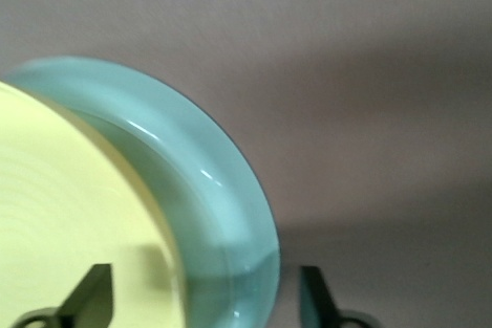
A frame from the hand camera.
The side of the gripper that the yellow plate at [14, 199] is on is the left.
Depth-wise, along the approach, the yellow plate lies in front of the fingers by 23 millimetres.
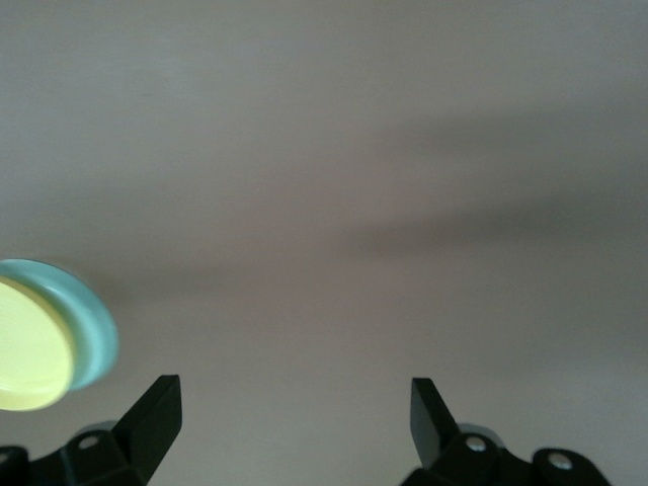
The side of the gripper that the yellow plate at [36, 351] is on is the left.
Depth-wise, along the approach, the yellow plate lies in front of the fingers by 255 millimetres.
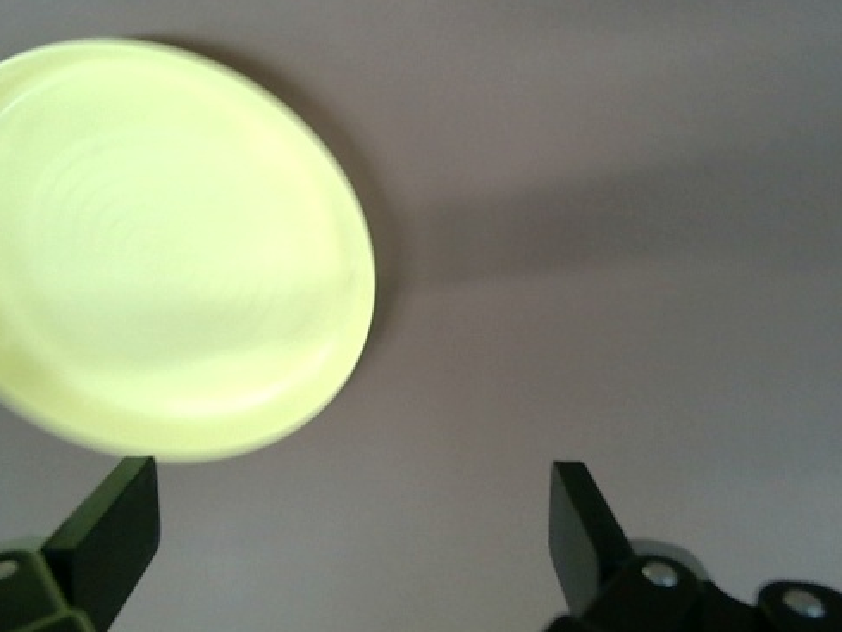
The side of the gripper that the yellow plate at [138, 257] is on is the left.
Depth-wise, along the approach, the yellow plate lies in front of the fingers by 120 millimetres.
